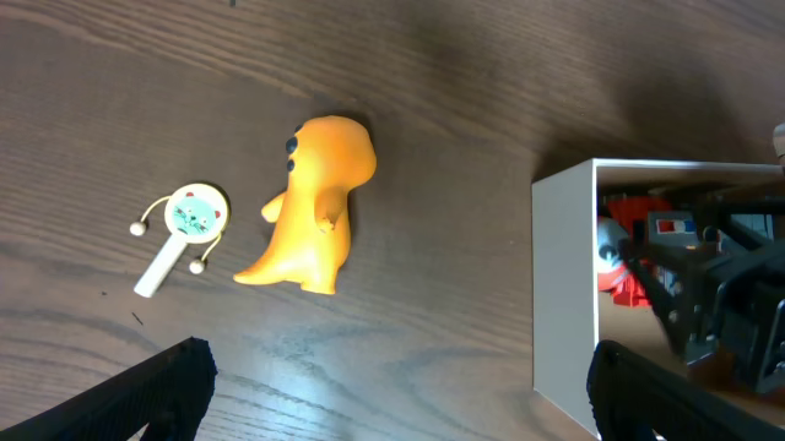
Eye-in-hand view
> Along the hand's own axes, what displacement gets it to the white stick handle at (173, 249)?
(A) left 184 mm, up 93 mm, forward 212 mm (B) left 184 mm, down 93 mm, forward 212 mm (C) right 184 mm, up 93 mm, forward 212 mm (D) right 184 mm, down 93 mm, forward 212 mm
(B)
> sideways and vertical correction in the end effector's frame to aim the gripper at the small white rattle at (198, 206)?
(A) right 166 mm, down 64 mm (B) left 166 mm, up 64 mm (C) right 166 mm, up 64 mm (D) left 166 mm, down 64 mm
(D)
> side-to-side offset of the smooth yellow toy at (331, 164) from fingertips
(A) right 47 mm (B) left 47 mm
(B)
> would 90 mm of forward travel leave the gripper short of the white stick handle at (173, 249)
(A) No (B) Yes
(B)
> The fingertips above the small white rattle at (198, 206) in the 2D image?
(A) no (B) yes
(A)
